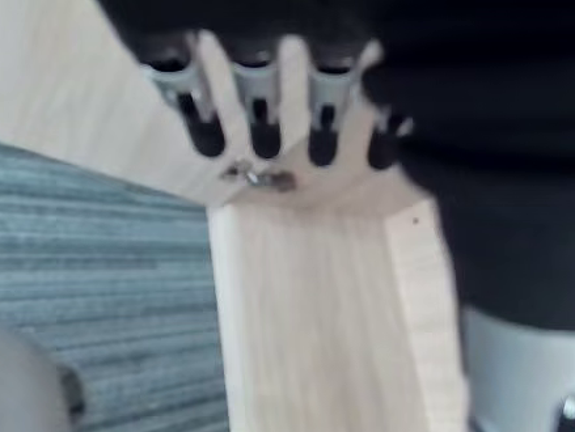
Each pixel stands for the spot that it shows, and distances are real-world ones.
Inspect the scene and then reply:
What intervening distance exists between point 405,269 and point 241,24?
2.298 feet

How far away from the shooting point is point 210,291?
594 millimetres

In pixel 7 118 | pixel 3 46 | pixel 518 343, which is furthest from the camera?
pixel 7 118

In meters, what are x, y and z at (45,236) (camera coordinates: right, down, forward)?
(-0.292, 0.025, 0.503)

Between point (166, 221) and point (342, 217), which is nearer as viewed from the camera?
point (166, 221)

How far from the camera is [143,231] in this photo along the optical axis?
570 mm

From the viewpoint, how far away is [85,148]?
1.524 feet

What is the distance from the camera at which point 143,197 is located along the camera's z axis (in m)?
0.587

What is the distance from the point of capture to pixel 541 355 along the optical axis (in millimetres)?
64

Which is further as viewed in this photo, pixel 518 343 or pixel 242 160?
pixel 242 160

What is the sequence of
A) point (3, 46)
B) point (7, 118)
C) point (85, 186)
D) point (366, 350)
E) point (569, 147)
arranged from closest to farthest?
1. point (569, 147)
2. point (3, 46)
3. point (7, 118)
4. point (85, 186)
5. point (366, 350)

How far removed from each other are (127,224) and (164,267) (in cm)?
7.6

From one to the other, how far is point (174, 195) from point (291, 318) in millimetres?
255

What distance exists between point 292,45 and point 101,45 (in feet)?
0.478

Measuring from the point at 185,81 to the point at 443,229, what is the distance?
89 mm

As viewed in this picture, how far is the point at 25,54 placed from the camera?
13.26 inches

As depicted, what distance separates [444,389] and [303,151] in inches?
18.92

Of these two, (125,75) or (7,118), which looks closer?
(125,75)

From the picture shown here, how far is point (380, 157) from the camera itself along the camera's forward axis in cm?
13.2

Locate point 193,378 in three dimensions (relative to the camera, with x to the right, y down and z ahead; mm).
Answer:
(-128, 221, 538)

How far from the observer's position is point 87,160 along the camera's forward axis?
0.486 meters

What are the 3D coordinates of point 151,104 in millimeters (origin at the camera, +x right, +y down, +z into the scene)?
(-126, -104, 386)

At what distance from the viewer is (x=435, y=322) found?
663 millimetres
